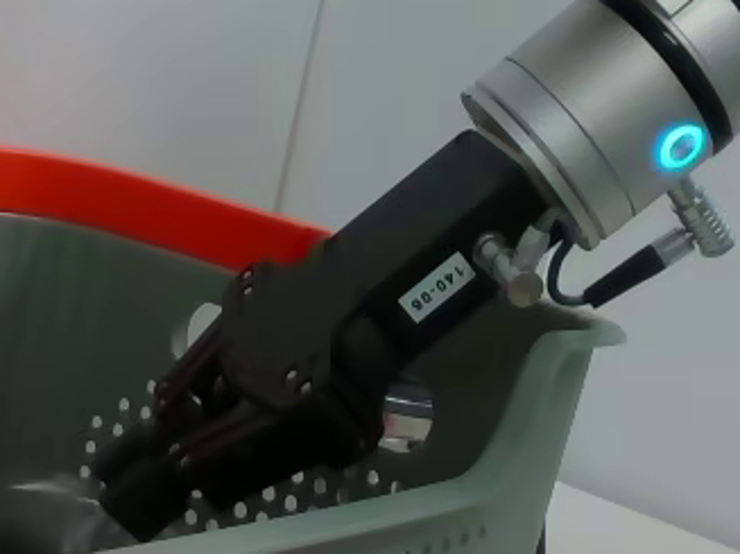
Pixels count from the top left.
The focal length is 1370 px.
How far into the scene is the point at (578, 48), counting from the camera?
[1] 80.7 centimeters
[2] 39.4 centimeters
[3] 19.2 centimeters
2

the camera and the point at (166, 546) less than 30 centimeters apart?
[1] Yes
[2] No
1

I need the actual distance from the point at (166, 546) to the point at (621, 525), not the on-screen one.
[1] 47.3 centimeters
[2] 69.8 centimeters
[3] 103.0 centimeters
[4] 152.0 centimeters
2

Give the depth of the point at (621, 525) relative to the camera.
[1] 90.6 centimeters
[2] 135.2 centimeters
1

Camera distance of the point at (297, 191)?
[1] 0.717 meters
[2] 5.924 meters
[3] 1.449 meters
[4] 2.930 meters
1

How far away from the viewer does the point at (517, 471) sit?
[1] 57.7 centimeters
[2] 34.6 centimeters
2

